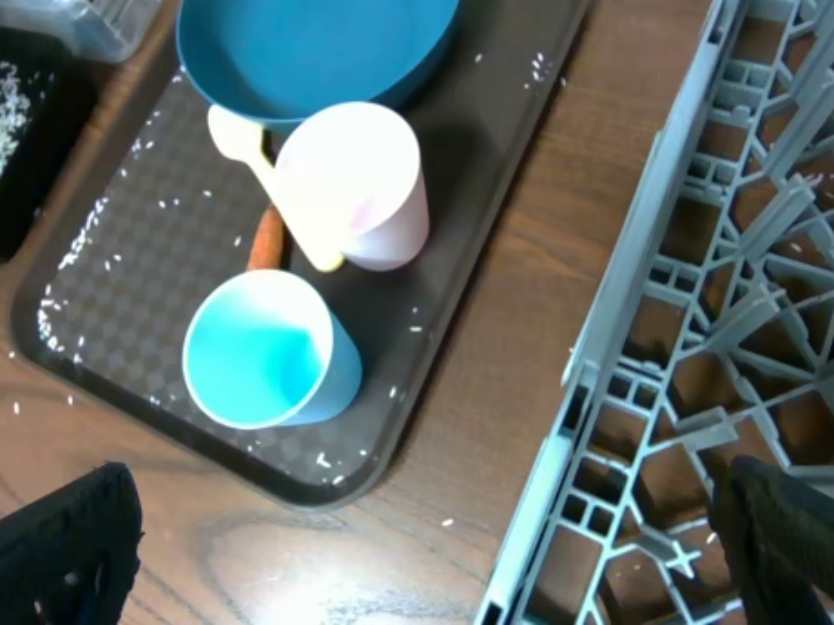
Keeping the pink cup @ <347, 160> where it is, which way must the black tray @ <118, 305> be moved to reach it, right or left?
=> right
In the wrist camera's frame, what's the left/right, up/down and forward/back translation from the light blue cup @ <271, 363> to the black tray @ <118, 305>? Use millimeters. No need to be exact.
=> left 121mm / up 32mm / forward 64mm
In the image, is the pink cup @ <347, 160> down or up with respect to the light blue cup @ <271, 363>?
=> up
